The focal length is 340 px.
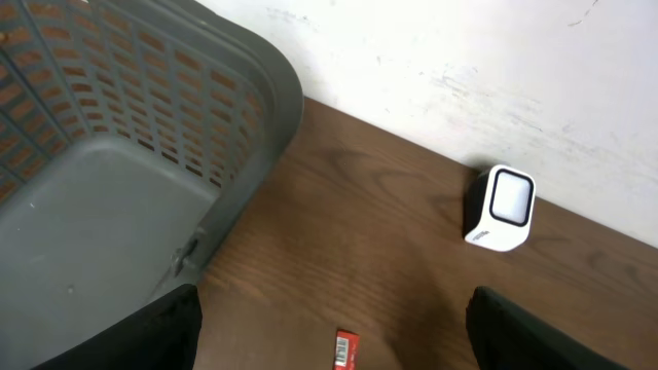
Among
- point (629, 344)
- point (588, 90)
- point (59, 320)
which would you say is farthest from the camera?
point (629, 344)

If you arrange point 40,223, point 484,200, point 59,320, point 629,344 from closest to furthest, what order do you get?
point 59,320 < point 40,223 < point 484,200 < point 629,344

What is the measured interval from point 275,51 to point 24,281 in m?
0.398

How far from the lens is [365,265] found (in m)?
0.500

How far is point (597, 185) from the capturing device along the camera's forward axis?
589 millimetres

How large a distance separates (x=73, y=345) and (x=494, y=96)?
0.634 meters

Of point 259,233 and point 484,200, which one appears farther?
point 484,200

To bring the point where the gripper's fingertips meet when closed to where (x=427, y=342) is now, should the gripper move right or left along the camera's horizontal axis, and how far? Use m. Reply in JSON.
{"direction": "right", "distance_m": 0.137}

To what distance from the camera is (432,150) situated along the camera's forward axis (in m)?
0.636

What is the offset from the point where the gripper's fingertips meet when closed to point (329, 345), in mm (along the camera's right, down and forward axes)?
(-2, 178, 343)

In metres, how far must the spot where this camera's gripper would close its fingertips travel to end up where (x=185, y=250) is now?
0.134

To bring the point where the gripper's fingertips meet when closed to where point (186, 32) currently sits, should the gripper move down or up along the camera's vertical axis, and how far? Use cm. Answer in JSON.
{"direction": "up", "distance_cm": 15.9}

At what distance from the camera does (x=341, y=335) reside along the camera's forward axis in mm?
444

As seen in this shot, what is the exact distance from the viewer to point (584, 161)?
55.1 centimetres

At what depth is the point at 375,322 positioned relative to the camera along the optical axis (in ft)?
1.536

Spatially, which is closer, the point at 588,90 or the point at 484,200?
the point at 588,90

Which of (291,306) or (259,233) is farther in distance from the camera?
(259,233)

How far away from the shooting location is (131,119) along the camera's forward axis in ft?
1.427

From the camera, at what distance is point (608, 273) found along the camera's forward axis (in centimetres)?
61.9

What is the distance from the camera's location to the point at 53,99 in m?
0.393

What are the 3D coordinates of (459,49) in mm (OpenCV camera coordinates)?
(174, -186, 454)

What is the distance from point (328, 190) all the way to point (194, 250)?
347 mm

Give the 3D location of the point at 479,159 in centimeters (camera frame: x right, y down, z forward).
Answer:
(27.7, -4.8, 62.3)

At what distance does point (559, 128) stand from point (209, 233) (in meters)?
0.540

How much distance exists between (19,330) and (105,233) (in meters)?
0.127

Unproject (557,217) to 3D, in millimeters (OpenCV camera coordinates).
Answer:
(442, 62, 648)

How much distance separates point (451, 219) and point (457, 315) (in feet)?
0.516
